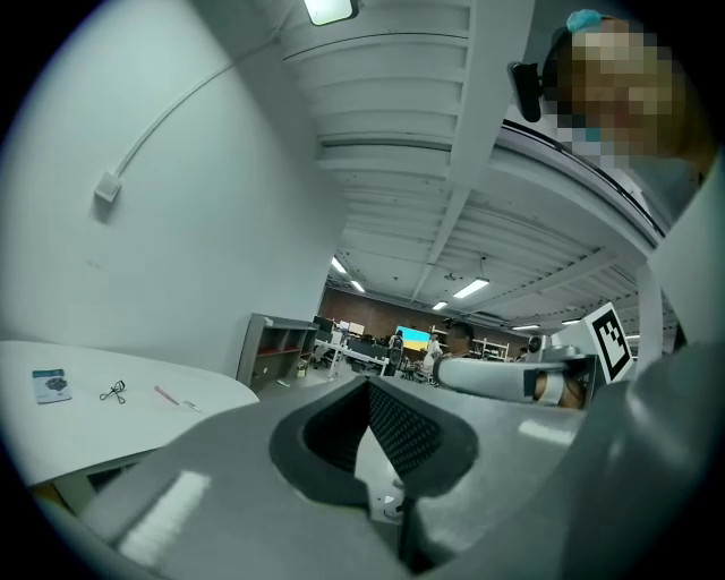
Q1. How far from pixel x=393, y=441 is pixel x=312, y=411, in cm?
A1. 5.1

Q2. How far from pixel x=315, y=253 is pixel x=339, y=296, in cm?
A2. 287.7

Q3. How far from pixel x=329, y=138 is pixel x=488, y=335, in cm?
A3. 522.4

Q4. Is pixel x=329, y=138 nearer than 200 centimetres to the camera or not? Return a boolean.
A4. True

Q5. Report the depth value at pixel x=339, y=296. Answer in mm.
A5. 4461

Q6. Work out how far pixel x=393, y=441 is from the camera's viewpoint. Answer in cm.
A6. 7.6

